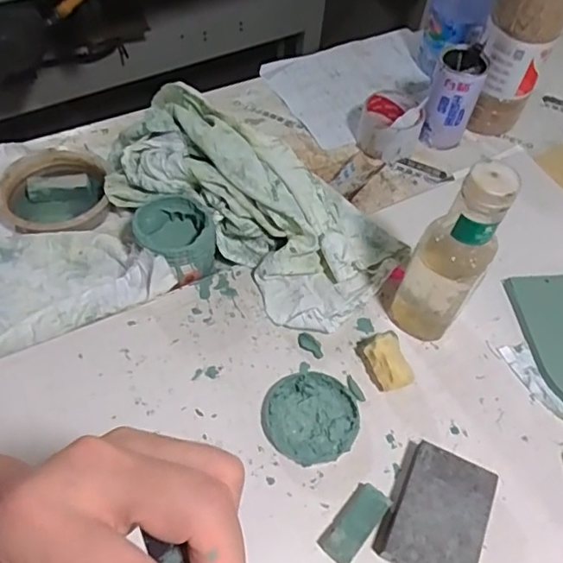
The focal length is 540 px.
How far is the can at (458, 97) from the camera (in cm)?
70.5
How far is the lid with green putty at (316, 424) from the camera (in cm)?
48.7
